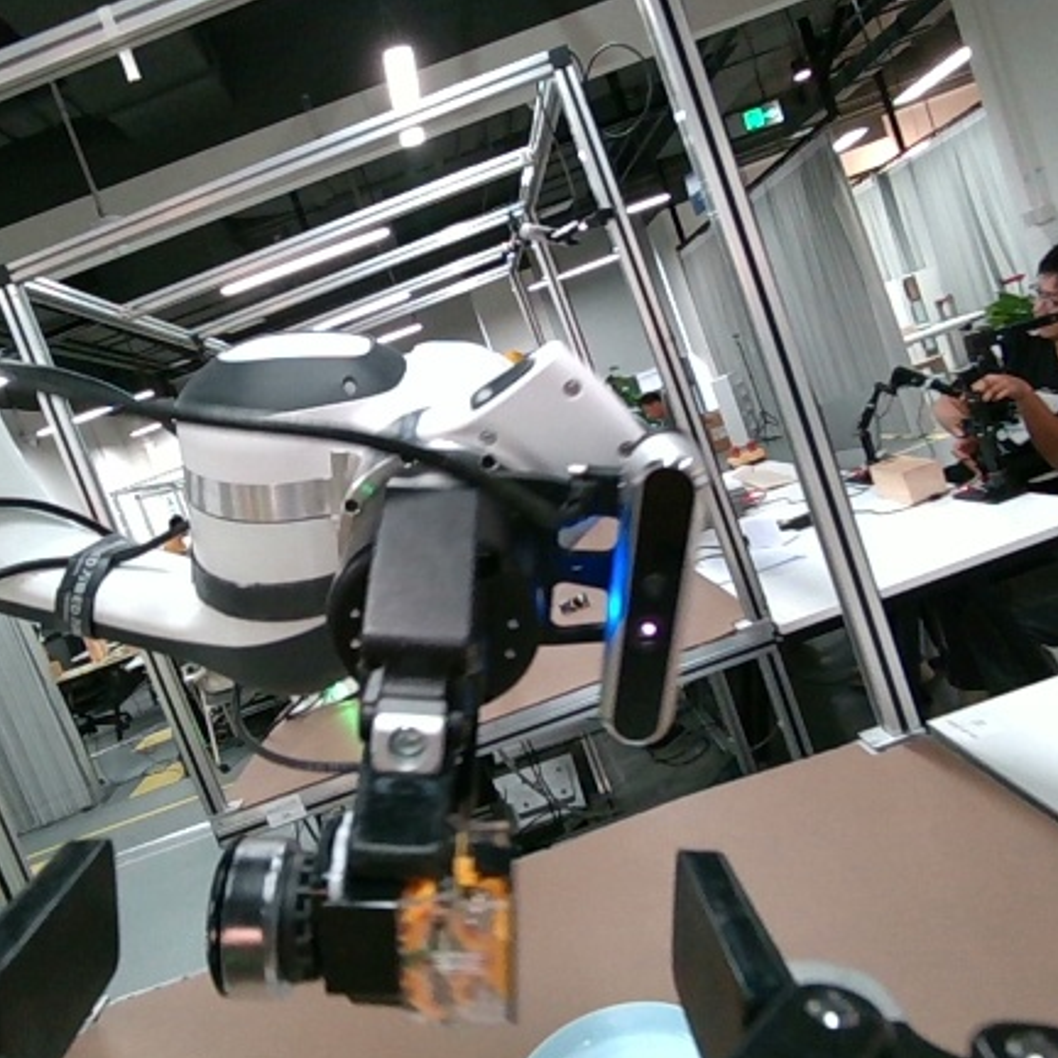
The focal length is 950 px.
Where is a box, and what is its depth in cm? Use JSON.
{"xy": [904, 481], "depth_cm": 250.1}
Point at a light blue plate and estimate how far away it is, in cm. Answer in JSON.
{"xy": [615, 1056], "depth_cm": 80.0}
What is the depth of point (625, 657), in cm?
30.5
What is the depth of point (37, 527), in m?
0.454
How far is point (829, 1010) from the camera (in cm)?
10.3
